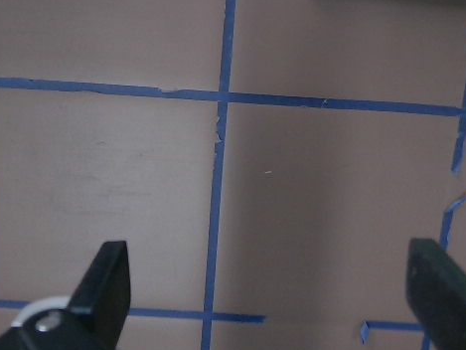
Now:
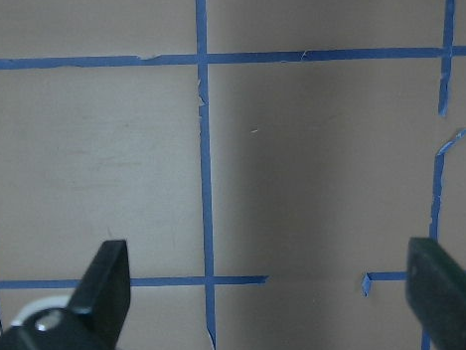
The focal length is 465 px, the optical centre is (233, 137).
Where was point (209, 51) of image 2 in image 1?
[231, 89]
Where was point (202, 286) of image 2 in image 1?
[199, 321]
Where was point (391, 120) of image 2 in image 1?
[404, 174]
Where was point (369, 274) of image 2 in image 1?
[367, 323]
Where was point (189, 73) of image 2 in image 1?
[208, 109]
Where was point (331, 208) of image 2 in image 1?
[336, 255]
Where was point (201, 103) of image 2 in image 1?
[217, 140]
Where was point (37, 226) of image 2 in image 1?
[39, 247]
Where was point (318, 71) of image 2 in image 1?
[337, 119]
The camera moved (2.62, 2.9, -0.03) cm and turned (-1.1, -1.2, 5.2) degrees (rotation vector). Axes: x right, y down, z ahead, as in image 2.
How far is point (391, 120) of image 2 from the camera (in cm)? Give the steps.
Same point in image 1: (404, 174)
Lens distortion: small
Without the rotation = (404, 174) rotated by (1.1, 1.2, -5.2) degrees = (417, 149)
Parallax in y = 149 − 120 = 29 px
Pixels from centre = 149 − 137 = 12 px
Depth = (focal length × move down − pixels from centre × move ahead) / parallax = (465 × 2.9 − 12 × (-0.03)) / 29 = (1348.5 − (-0.36)) / 29 = 1348.86 / 29 = 46.5 cm
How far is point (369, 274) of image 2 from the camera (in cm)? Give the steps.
Same point in image 1: (367, 323)
Lens distortion: small
Without the rotation = (367, 323) rotated by (1.1, 1.2, -5.2) degrees = (393, 301)
Parallax in y = 301 − 274 = 27 px
Pixels from centre = 301 − 137 = 164 px
Depth = (focal length × move down − pixels from centre × move ahead) / parallax = (465 × 2.9 − 164 × (-0.03)) / 27 = (1348.5 − (-4.92)) / 27 = 1353.42 / 27 = 50.1 cm
